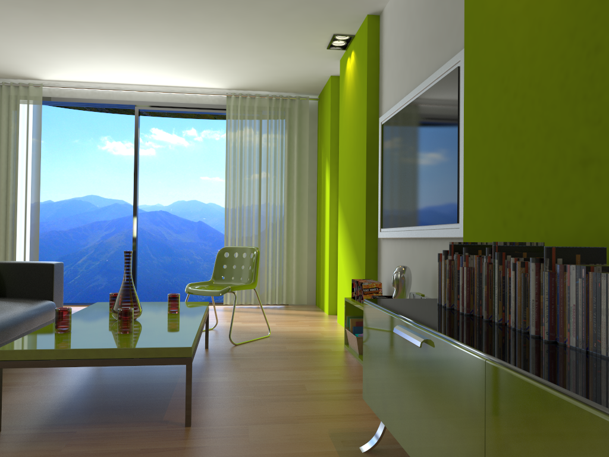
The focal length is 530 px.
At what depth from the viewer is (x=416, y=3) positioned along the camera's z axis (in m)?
3.40

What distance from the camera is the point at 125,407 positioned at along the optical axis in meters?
2.55

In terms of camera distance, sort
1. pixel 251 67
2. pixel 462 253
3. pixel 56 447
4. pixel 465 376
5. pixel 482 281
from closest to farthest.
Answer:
pixel 465 376 → pixel 482 281 → pixel 462 253 → pixel 56 447 → pixel 251 67

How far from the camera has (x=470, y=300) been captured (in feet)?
5.67

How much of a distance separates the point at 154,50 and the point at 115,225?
7780 mm

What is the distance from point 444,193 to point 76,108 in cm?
1106

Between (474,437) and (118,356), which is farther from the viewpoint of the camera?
(118,356)

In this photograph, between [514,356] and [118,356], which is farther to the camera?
[118,356]

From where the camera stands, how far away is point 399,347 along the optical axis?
1688mm

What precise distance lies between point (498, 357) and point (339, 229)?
4.12 metres

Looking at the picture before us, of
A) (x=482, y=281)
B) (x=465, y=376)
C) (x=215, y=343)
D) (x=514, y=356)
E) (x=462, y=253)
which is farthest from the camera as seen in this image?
(x=215, y=343)

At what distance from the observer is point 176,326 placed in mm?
2841

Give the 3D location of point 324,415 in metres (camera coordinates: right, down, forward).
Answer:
(0.09, 0.87, 2.47)

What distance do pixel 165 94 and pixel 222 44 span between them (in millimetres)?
1784

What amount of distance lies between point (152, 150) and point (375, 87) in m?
9.19

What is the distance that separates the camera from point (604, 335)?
111 centimetres

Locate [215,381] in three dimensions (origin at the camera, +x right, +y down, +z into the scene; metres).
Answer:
(-0.51, 0.88, 3.04)

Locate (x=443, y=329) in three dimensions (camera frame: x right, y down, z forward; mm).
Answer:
(382, 276, 1445)

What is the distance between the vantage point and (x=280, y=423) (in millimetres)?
2356

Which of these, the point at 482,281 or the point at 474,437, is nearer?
the point at 474,437

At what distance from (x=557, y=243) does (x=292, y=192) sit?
4.94 metres

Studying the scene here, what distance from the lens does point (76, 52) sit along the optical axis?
17.0ft

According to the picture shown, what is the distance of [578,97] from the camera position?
5.31ft
